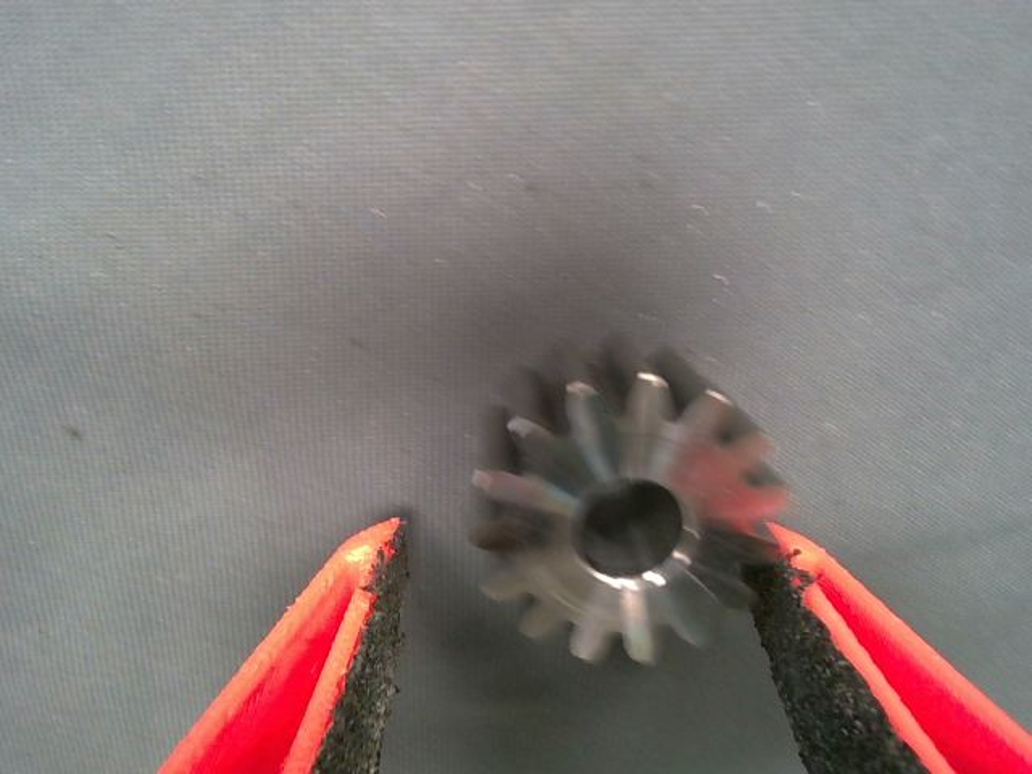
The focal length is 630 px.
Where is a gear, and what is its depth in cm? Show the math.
Position in the image: (661, 549)
Endpoints: (493, 530), (784, 503)
Size in pixels = sqrt((784 - 493)^2 + (530 - 503)^2) = 292 px
Physical size: about 4.0 cm
Distance = focal length * physical size / size in pixels = 630 * 4.0 / 292 = 8.6 cm
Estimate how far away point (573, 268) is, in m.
0.094
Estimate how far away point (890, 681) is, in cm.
6.5
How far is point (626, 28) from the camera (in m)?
0.085
